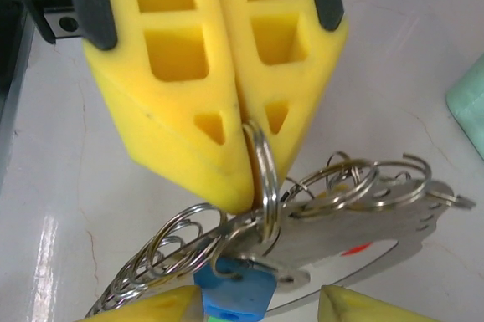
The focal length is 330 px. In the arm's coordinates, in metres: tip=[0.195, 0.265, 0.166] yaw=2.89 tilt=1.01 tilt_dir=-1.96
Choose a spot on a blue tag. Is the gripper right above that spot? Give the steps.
Blue tag: at (234, 291)
Going straight down, the gripper lands at: (260, 303)
Error right in the image ~ -0.009 m
Error up in the image ~ 0.003 m
Image right, in the arm's axes = (cos(yaw), sin(yaw)) = (cos(2.89), sin(2.89)) = (-0.969, 0.249)
Image up, in the arm's axes = (-sin(yaw), cos(yaw)) = (-0.249, -0.969)
Move = error right * image right + error up * image up = -0.009 * (-0.969, 0.249) + 0.003 * (-0.249, -0.969) = (0.008, -0.005) m
Goal = tip + move = (0.195, 0.265) + (0.008, -0.005) = (0.203, 0.260) m
Distance to move = sqrt(0.008**2 + (-0.005)**2) = 0.009 m
Lined up (within 0.02 m)? 0.009 < 0.02, so yes
